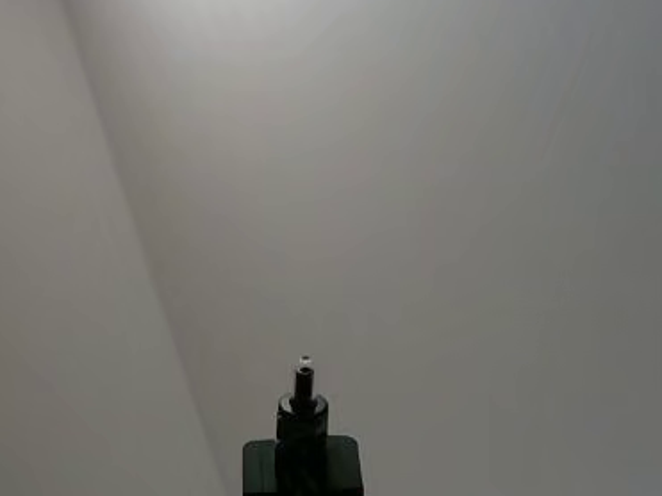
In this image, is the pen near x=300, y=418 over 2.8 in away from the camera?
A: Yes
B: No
A
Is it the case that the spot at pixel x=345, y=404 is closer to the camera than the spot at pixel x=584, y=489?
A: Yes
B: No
B
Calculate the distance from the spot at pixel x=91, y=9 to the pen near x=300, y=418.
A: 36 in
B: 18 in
A
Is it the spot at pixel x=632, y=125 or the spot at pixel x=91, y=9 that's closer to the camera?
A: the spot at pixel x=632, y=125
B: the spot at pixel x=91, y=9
A
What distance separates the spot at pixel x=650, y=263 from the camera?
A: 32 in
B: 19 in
B
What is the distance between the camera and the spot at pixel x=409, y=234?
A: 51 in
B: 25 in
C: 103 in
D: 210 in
B
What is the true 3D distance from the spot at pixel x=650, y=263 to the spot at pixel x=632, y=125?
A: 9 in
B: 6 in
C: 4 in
C
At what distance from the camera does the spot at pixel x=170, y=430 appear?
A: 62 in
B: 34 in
B
